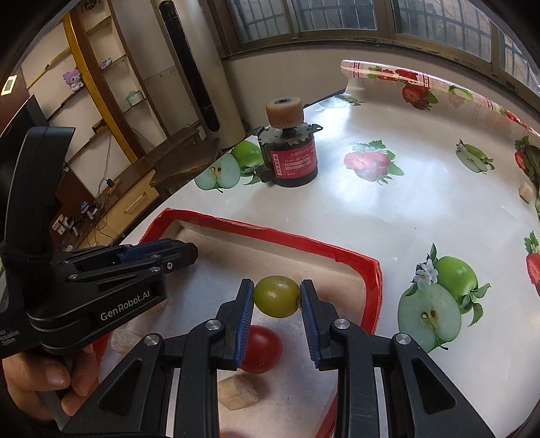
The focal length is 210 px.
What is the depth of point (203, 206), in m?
0.226
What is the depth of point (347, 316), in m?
0.130
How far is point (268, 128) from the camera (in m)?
0.203
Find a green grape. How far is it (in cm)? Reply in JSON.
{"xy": [277, 295], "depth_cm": 11.0}
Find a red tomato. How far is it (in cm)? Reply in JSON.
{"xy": [262, 349], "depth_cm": 10.6}
